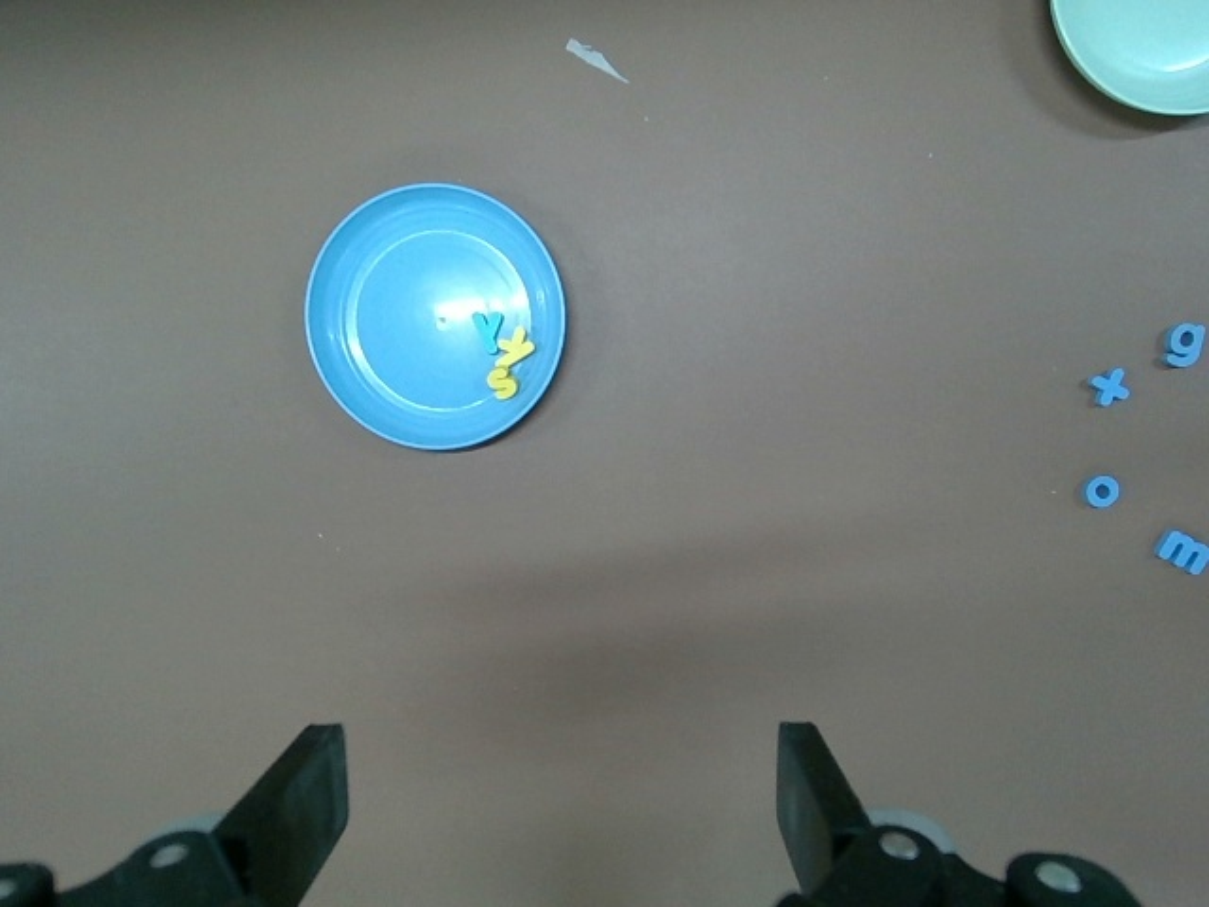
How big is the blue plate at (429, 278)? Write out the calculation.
Real span ~ 19.9 cm
Opposite edges: (435, 184), (435, 448)
Apparent span = 448 - 184 = 264 px
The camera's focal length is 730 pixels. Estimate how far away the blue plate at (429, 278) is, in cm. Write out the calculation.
Depth = focal length * real span / apparent span = 730 * 19.9 / 264 = 55.0 cm
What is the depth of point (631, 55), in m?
0.548
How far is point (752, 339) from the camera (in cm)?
56.7
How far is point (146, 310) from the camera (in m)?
0.583
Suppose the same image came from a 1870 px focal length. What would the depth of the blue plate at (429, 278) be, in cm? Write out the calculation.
Depth = focal length * real span / apparent span = 1870 * 19.9 / 264 = 141.0 cm
